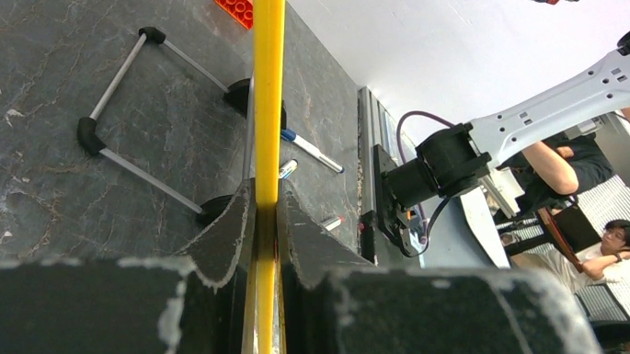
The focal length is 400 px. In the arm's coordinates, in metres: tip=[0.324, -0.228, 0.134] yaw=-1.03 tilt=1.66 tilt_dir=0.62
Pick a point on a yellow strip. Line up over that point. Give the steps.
Yellow strip: pixel (265, 112)
Spot straight below the gripper: (105, 296)
Gap right in the image ≈ -0.039 m, ignoring height (the point only appears right of the landing spot because of the viewpoint)
Gap up in the image ≈ -0.023 m, ignoring height (the point only appears above the landing spot because of the viewpoint)
Image right, in the arm's axes = (cos(yaw), sin(yaw)) = (cos(-1.03), sin(-1.03)) = (0.515, -0.857)
Image up, in the arm's axes = (-sin(yaw), cos(yaw)) = (0.857, 0.515)
Move = gap right * image right + gap up * image up = -0.039 * (0.515, -0.857) + (-0.023) * (0.857, 0.515) = (-0.040, 0.022) m
Target = tip + move = (0.324, -0.228) + (-0.040, 0.022) = (0.284, -0.206) m
Length of the move = sqrt((-0.040)^2 + 0.022^2) = 0.046 m
Lined up already (within 0.02 m)? 0.046 >= 0.02, so no
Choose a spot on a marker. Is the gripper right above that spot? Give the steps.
Marker: pixel (290, 167)
Spot straight below the gripper: (105, 296)
Gap right in the image ≈ 0.147 m
Gap up in the image ≈ 0.183 m
Image right, in the arm's axes = (cos(yaw), sin(yaw)) = (cos(-1.03), sin(-1.03)) = (0.515, -0.857)
Image up, in the arm's axes = (-sin(yaw), cos(yaw)) = (0.857, 0.515)
Move = gap right * image right + gap up * image up = 0.147 * (0.515, -0.857) + 0.183 * (0.857, 0.515) = (0.233, -0.032) m
Target = tip + move = (0.324, -0.228) + (0.233, -0.032) = (0.557, -0.260) m
Length of the move = sqrt(0.233^2 + (-0.032)^2) = 0.235 m
Lined up (within 0.02 m)? 0.235 >= 0.02, so no
